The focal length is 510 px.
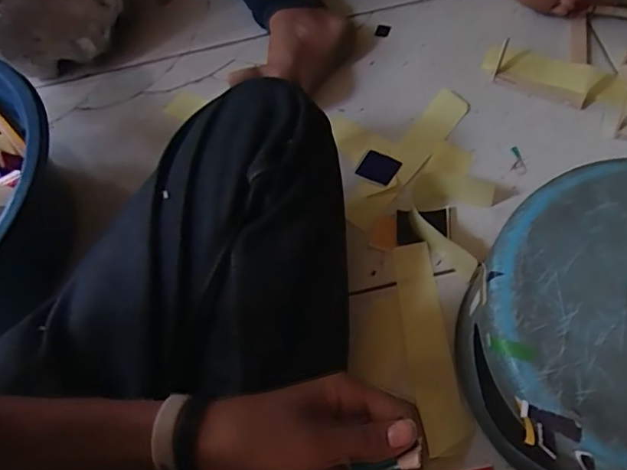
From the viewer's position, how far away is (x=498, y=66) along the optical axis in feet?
1.974

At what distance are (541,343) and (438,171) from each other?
282 millimetres

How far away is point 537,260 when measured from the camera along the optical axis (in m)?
0.338

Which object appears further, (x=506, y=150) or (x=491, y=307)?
(x=506, y=150)

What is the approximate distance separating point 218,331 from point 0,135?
1.379ft

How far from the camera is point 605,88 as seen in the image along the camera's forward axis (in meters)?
0.559

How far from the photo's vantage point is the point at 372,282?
0.529 meters

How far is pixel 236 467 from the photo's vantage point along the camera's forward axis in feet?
1.047

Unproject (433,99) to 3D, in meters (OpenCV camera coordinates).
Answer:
(0.147, -0.165, 0.607)

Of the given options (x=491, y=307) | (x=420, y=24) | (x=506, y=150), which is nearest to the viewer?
(x=491, y=307)

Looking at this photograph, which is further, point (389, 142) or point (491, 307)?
point (389, 142)

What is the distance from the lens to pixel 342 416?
1.060ft

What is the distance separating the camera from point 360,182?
1.897 feet

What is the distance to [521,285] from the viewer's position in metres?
0.333

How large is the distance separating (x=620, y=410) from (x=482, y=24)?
1.725 ft

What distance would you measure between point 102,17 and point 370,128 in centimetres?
39.6

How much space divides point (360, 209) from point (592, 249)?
10.56 inches

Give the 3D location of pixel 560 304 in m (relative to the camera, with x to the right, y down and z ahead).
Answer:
(0.165, 0.046, 0.325)

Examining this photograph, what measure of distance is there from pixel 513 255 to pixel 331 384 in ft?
0.492

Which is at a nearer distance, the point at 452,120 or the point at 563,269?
the point at 563,269

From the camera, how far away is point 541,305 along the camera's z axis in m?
0.326

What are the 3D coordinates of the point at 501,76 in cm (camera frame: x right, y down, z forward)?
(23.1, -19.6, 60.1)

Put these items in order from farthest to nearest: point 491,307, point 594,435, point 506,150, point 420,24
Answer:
point 420,24, point 506,150, point 491,307, point 594,435
